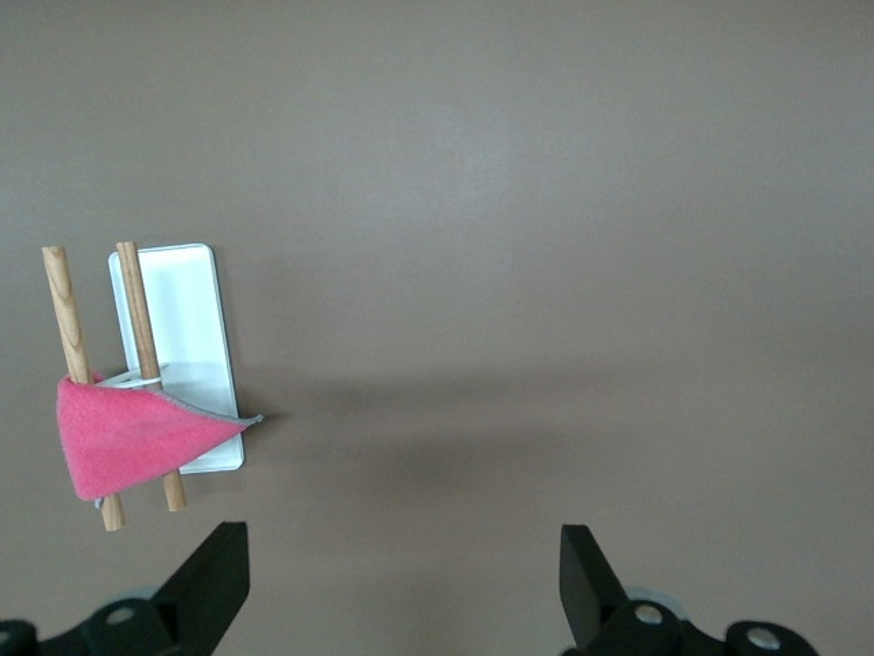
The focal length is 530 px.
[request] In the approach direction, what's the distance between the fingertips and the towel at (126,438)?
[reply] 10.3 inches
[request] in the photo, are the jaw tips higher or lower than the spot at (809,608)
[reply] higher
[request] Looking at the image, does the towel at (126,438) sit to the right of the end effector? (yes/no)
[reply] no
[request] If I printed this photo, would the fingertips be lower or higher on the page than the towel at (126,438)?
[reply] lower
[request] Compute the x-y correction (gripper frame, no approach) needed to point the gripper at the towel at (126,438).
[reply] left: 9.7 inches and down: 1.8 inches
